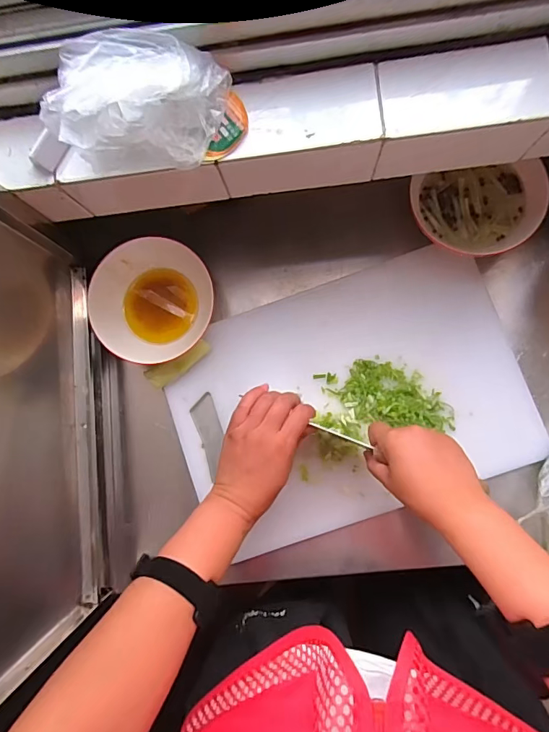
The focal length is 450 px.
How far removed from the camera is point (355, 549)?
1.852 ft

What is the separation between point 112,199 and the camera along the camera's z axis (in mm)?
530

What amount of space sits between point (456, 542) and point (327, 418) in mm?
220

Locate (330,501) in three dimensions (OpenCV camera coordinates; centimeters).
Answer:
(6.9, 16.8, 55.4)

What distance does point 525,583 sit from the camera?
33.8 cm

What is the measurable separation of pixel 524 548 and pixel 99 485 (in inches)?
17.91

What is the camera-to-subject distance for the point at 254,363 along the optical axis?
56.9 centimetres

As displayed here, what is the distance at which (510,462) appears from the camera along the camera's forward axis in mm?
550

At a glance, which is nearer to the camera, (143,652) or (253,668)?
(143,652)

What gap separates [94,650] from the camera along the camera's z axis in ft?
1.060

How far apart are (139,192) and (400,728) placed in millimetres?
565

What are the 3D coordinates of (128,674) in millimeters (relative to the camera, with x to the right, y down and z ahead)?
(-104, 219, 318)

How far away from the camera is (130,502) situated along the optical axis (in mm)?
622

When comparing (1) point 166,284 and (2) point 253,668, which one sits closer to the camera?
(2) point 253,668

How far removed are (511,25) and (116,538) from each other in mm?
685

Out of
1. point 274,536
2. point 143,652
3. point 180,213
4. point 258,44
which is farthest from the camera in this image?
point 180,213

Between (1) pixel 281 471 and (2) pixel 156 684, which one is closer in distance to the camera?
(2) pixel 156 684

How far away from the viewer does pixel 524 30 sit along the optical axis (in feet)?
1.276

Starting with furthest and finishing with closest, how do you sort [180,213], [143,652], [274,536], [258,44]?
[180,213] > [274,536] > [258,44] > [143,652]

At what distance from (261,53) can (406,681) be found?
50.4 cm

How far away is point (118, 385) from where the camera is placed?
62.0 centimetres

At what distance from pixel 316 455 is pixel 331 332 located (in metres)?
0.160

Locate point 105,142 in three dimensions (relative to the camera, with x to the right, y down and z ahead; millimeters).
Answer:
(-134, -177, 355)
